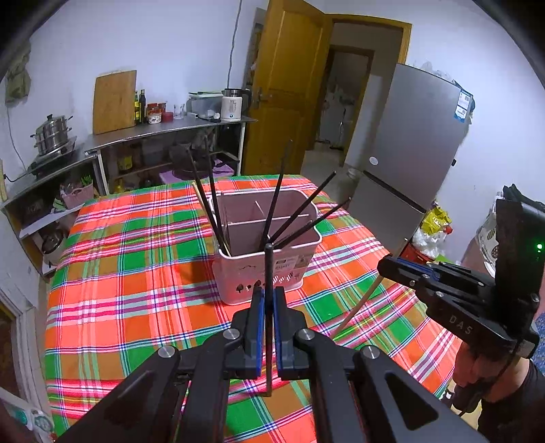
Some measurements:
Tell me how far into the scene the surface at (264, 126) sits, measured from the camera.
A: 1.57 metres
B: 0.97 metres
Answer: A
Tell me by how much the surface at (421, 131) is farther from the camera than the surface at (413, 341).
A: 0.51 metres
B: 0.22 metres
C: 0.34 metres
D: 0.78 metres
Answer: A
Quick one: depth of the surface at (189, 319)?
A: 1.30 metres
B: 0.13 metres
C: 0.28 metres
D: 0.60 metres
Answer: C
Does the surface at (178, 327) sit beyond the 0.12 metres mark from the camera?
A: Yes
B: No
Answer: A
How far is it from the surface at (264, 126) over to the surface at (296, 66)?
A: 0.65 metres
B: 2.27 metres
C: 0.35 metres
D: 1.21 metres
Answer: A
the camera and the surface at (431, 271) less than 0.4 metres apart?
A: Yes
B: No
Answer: A
